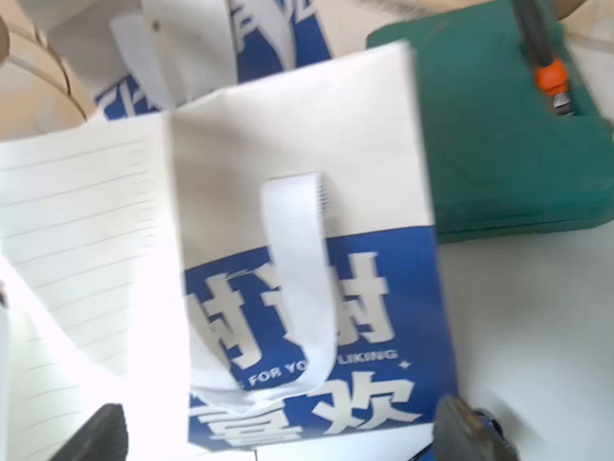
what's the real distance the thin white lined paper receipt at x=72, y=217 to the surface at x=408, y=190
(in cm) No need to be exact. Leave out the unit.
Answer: 14
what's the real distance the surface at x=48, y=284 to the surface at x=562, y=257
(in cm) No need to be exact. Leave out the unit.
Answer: 37
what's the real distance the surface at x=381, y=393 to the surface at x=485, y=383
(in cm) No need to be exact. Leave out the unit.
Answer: 9
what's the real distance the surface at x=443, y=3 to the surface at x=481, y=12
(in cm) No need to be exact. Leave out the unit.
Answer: 14
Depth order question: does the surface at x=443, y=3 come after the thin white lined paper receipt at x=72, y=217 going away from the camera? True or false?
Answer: True
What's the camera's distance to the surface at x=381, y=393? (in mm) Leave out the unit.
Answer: 292
